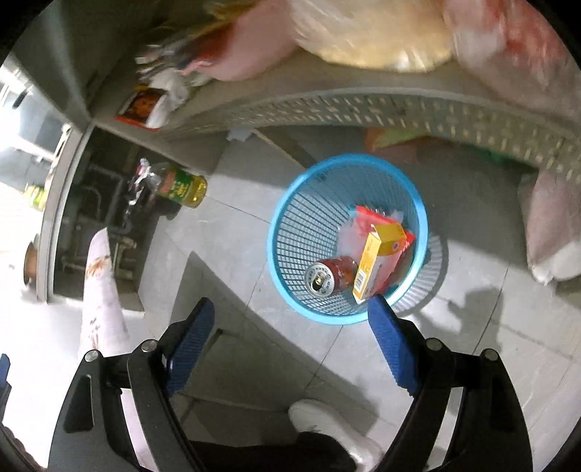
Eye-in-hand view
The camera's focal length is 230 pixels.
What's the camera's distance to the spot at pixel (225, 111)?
31.5 centimeters.
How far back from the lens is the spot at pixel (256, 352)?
61.0 centimeters.
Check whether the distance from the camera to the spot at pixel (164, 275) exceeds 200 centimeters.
No.
